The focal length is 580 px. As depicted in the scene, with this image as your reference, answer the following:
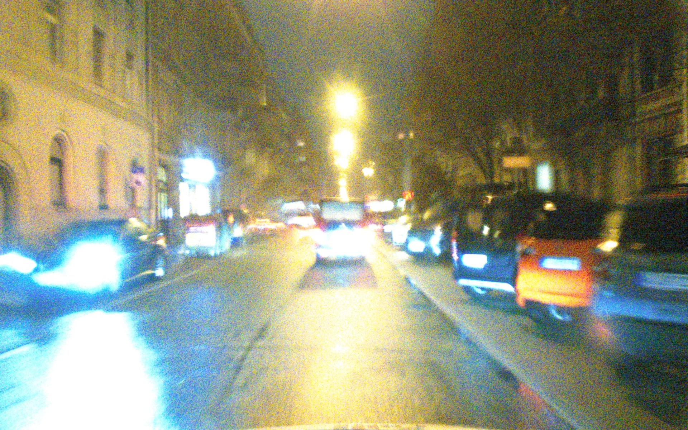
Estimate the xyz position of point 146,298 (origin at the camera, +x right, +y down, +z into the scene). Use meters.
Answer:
(-3.76, 1.53, 10.72)

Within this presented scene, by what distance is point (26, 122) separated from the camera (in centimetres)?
1477

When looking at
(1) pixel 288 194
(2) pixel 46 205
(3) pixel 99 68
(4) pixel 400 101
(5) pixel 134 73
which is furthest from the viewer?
(1) pixel 288 194

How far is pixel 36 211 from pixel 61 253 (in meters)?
6.42

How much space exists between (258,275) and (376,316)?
636cm

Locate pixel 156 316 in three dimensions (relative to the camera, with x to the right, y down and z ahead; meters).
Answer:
(-3.00, 1.55, 9.00)

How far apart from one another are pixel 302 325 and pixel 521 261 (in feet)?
10.3

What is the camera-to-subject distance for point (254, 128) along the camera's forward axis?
1927 inches

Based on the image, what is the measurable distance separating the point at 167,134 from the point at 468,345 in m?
22.3

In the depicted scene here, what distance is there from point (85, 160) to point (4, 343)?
1228 cm

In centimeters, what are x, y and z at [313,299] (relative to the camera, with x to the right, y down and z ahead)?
(-67, 155, 1070)

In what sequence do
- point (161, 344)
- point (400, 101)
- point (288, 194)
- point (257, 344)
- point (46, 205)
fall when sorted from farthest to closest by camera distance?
point (288, 194) > point (400, 101) > point (46, 205) > point (257, 344) > point (161, 344)

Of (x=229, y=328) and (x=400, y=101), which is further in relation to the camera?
(x=400, y=101)

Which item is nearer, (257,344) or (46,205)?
(257,344)

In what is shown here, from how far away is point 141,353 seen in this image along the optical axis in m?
6.58

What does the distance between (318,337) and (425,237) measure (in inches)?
444

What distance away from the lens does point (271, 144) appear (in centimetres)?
6745

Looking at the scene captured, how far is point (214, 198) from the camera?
3634 centimetres

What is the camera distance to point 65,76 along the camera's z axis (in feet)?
55.1

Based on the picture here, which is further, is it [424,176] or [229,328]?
[424,176]

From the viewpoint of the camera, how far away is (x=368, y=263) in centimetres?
1791

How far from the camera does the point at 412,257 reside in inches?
727

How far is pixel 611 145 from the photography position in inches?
993
